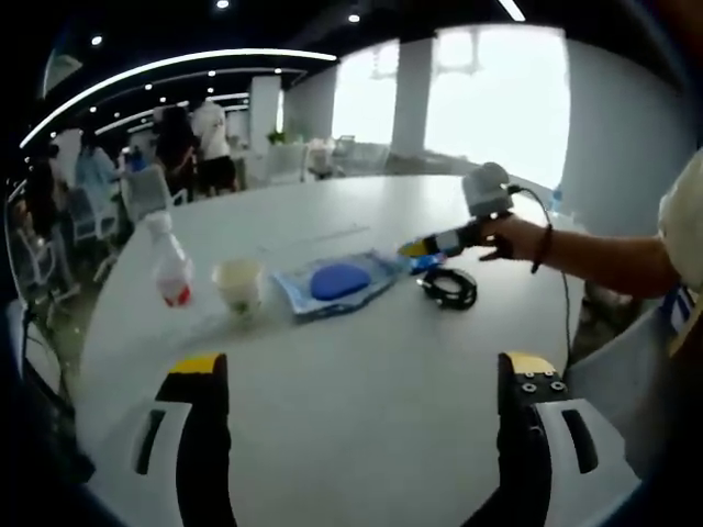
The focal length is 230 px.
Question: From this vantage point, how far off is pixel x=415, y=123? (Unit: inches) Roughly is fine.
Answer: I'd estimate 102 in.

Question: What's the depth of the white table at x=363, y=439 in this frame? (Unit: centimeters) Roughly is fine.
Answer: Roughly 18 cm from the viewpoint.

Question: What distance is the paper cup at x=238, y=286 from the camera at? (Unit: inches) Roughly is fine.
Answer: It's about 10 in away.

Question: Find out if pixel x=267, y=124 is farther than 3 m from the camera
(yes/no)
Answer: Yes.

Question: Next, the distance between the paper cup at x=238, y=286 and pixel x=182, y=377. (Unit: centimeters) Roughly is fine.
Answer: Roughly 20 cm.

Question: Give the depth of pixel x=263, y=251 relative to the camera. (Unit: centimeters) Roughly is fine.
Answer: About 48 cm from the camera.

